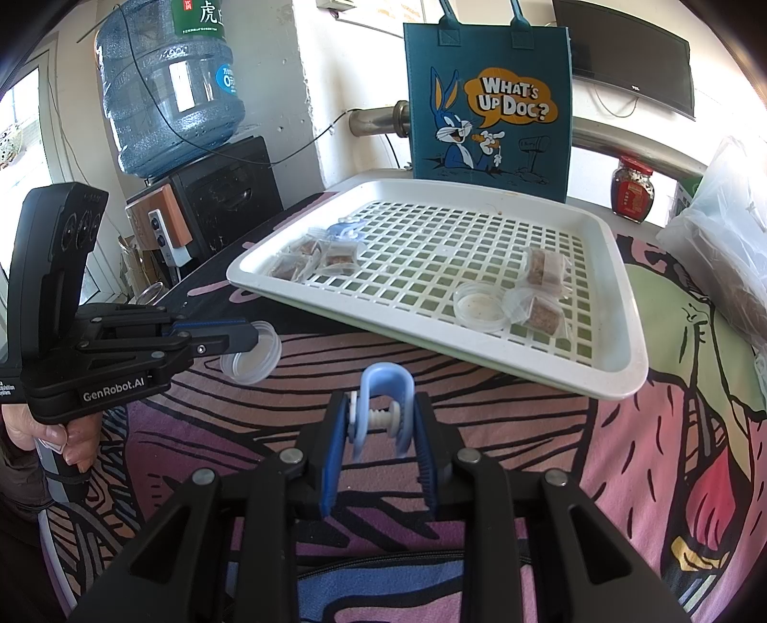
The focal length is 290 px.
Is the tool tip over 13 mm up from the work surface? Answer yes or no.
Yes.
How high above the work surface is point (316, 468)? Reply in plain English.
Its height is 66 mm.
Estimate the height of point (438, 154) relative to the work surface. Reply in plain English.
Its height is 53 mm.
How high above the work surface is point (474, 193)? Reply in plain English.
It's 33 mm up.
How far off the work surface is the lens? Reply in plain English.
It's 142 mm up.
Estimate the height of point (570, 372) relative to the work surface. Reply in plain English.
It's 36 mm up.
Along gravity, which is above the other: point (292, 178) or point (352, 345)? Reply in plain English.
It's point (292, 178).
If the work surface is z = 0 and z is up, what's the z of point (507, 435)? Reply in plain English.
It's 0 mm up.
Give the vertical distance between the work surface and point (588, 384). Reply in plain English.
It's 36 mm up.
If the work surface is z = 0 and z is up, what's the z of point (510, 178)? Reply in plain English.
It's 27 mm up.
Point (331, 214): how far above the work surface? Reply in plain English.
It's 24 mm up.
